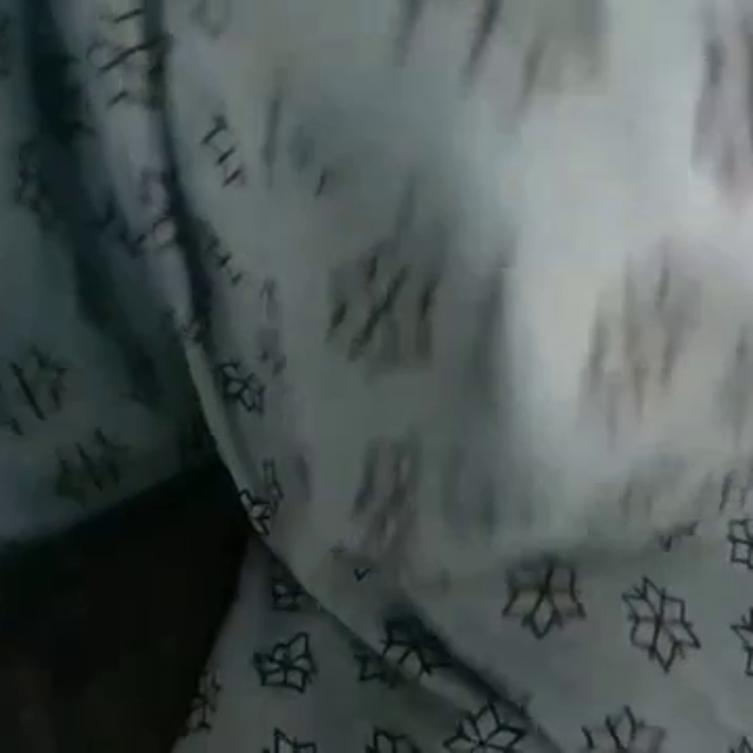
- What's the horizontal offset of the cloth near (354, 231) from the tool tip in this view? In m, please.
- left: 0.020 m
